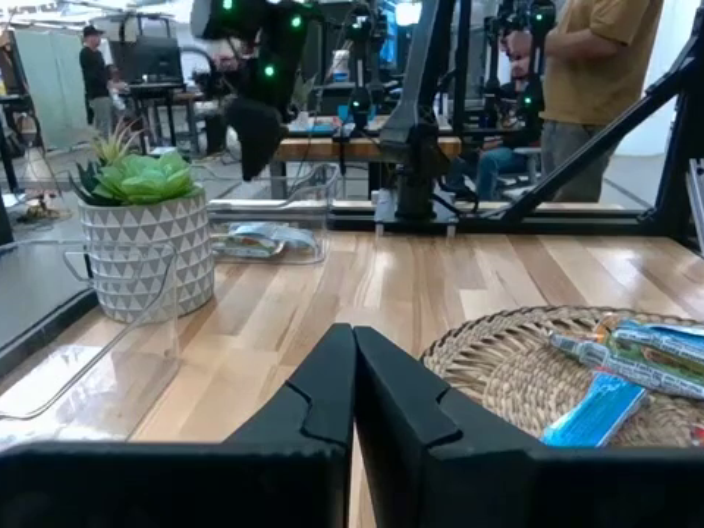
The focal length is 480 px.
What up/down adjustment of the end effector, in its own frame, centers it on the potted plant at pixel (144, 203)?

Down 0.044 m.

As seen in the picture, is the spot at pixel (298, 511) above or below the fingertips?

Below.

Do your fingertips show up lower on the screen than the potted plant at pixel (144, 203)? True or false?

True.

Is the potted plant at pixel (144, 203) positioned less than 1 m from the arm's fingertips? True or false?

True.

